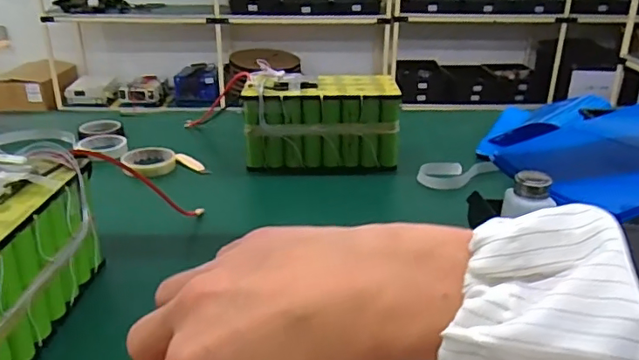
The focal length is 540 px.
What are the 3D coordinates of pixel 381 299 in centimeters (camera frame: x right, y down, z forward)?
(2.2, 4.2, 19.4)

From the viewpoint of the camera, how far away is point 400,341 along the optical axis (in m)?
0.19

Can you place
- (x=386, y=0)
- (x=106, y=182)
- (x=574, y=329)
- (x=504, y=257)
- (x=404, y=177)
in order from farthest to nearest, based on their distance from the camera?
(x=386, y=0)
(x=404, y=177)
(x=106, y=182)
(x=504, y=257)
(x=574, y=329)

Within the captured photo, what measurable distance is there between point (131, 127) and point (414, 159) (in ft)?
1.96

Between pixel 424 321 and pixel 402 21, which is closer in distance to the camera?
pixel 424 321

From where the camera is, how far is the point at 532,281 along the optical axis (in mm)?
183

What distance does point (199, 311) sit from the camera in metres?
0.22

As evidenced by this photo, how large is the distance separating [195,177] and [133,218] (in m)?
0.20

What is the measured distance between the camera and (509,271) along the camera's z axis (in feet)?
0.60

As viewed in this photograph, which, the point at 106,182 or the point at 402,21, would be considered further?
the point at 402,21

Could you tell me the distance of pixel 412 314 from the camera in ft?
0.62

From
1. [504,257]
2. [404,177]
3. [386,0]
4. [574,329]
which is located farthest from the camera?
[386,0]

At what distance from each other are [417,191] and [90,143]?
0.65 metres

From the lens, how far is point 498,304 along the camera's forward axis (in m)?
0.18

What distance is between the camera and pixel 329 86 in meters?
0.95

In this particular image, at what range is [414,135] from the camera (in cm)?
112.8

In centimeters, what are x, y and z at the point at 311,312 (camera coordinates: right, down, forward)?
(-0.3, 4.8, 19.8)

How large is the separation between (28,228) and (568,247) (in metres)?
0.50

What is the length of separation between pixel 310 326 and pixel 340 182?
77.6 cm

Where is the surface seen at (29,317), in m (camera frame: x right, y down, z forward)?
(-0.282, 0.134, 0.529)

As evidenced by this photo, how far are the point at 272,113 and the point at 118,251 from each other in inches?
13.62

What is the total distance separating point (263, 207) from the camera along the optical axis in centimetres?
88.7

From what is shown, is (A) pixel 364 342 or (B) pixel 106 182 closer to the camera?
(A) pixel 364 342
